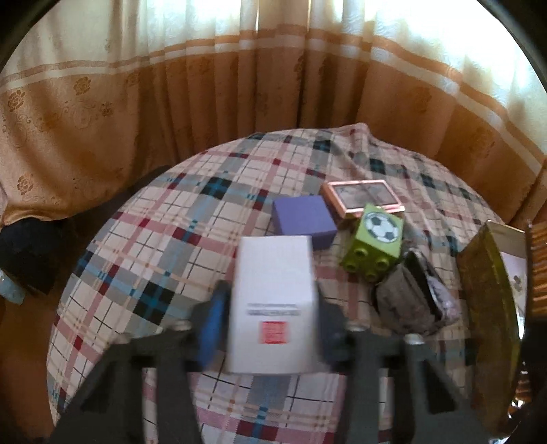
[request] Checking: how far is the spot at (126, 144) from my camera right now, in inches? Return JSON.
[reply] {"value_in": 30.7}
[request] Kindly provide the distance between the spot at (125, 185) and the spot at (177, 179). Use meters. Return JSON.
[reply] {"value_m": 0.968}
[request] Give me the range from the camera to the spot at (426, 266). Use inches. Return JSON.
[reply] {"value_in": 4.2}
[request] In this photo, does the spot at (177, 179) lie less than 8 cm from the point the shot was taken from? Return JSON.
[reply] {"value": false}
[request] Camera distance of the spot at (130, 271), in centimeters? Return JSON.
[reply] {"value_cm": 12.0}
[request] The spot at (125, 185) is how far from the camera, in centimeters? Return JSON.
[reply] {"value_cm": 87.4}
